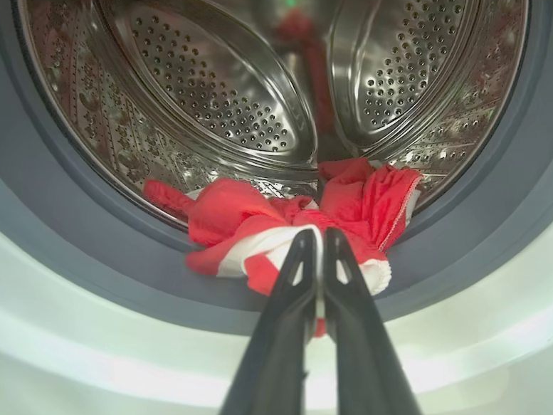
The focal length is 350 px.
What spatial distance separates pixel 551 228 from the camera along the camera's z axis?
0.591 ft

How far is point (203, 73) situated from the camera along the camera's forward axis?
0.487m

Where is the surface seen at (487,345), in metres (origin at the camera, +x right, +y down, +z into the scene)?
(0.159, 0.105, 0.250)

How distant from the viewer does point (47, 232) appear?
21.1cm

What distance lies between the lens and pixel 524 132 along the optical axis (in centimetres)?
17.5

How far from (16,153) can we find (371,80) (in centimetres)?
40.9

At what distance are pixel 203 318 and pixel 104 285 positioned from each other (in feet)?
0.224

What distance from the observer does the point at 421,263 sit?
0.236m

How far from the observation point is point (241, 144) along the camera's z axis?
53.6cm

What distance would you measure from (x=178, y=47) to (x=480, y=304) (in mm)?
454

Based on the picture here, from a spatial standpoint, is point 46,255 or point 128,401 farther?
point 128,401

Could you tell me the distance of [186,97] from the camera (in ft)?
1.633

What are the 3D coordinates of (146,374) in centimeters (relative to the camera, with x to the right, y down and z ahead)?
(-10.2, 13.1, 29.4)

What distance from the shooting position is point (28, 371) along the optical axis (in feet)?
0.913

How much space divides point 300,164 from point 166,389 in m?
0.351

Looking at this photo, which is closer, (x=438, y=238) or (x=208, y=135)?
(x=438, y=238)

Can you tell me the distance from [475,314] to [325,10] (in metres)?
0.388

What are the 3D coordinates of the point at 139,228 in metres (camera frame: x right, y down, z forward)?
(-0.102, 0.015, 0.277)

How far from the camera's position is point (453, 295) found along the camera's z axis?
0.218 meters

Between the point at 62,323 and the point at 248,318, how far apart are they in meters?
0.128

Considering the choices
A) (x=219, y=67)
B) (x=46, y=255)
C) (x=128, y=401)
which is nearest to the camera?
(x=46, y=255)

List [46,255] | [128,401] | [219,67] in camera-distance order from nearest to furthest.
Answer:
[46,255] → [128,401] → [219,67]

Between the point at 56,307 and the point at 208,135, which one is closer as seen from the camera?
the point at 56,307
